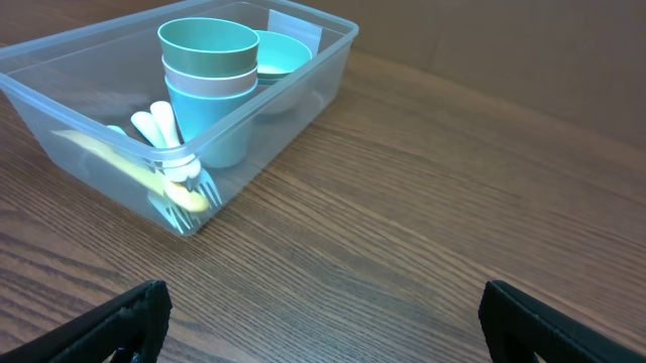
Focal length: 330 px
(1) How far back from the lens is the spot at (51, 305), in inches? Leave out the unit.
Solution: 8.4
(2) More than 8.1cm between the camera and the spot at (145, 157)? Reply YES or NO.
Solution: YES.
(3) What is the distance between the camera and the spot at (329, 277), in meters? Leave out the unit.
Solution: 0.259
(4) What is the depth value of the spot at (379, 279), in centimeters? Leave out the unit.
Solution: 26.4
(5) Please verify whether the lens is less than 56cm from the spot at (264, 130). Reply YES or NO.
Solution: YES.
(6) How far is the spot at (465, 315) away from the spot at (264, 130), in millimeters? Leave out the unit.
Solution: 222
